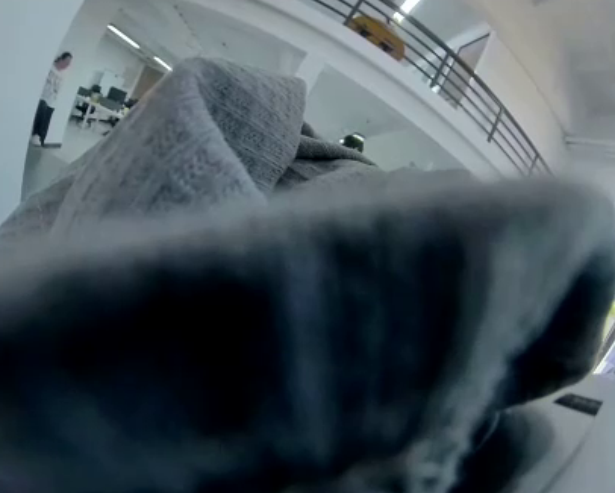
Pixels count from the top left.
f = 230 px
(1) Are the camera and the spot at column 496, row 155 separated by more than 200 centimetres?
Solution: Yes
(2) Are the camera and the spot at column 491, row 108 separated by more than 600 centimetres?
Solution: No
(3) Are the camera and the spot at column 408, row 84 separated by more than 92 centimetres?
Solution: Yes
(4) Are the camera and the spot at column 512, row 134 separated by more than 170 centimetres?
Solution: Yes
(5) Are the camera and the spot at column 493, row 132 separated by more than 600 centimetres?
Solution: No
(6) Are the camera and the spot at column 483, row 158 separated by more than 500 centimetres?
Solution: No
